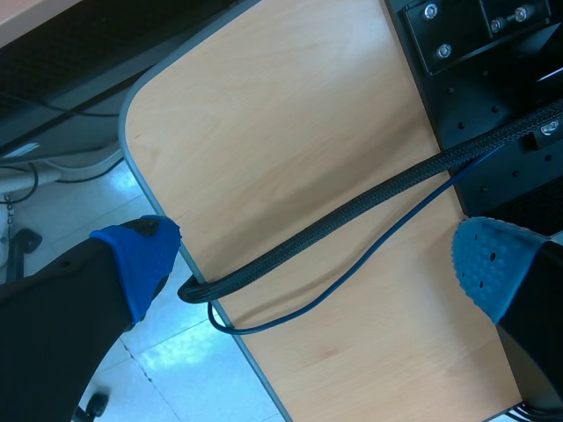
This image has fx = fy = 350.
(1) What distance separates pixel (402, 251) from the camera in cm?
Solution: 31.1
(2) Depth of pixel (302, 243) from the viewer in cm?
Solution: 27.6
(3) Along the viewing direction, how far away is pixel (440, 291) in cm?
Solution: 32.4
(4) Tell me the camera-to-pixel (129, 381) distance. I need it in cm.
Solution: 113.7
